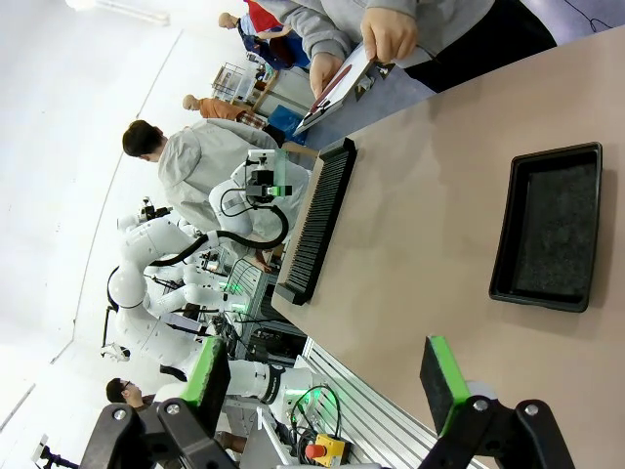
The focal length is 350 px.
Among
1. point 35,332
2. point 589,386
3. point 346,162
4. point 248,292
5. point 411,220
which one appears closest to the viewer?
point 589,386

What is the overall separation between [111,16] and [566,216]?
668.3cm

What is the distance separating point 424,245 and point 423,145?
0.752 feet

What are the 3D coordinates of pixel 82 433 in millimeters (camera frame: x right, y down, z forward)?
(-2235, 1858, 2520)

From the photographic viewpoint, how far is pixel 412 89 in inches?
98.88

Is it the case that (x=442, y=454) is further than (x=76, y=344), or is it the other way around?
(x=76, y=344)

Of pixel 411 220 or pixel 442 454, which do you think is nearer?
pixel 442 454

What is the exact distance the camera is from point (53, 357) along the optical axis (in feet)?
12.53

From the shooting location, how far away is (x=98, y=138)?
4.65 m

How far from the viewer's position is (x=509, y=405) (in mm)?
329

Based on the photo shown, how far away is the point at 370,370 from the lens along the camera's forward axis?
1.970 ft

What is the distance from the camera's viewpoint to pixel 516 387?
1.094 feet

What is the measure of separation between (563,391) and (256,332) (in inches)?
89.06

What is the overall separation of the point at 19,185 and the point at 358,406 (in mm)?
5825

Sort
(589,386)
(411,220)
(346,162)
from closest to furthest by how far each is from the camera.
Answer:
1. (589,386)
2. (411,220)
3. (346,162)

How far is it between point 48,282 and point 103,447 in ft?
19.82

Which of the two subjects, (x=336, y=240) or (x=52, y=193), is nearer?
(x=336, y=240)

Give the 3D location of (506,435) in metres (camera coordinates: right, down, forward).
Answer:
(0.058, 0.058, 0.083)

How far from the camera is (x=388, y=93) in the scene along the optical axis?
2896 mm

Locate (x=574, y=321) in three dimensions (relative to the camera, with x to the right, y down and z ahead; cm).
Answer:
(27.7, 8.5, 29.4)

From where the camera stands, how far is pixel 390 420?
0.71 m

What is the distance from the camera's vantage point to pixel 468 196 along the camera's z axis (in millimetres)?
516

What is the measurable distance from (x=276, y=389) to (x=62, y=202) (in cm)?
523.4
